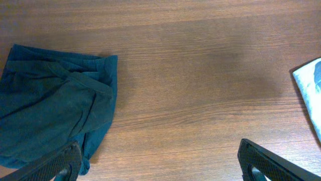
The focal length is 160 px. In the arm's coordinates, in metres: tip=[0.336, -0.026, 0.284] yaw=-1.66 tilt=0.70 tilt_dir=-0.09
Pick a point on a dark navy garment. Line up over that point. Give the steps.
Dark navy garment: at (50, 110)
Spot straight below the gripper: (160, 135)
Gap right in the image ≈ -0.209 m
Gap up in the image ≈ 0.047 m
Image right, in the arm's axes = (cos(yaw), sin(yaw)) = (cos(-1.66), sin(-1.66)) = (-0.089, -0.996)
Image up, in the arm's axes = (-sin(yaw), cos(yaw)) = (0.996, -0.089)
Move = gap right · image right + gap up · image up = -0.209 · (-0.089, -0.996) + 0.047 · (0.996, -0.089) = (0.065, 0.204) m
Goal = tip + move = (0.336, -0.026) + (0.065, 0.204) = (0.401, 0.178) m
Length of the move = √(0.065² + 0.204²) = 0.214 m
Lined up to begin with (within 0.02 m)? 0.214 ≥ 0.02, so no
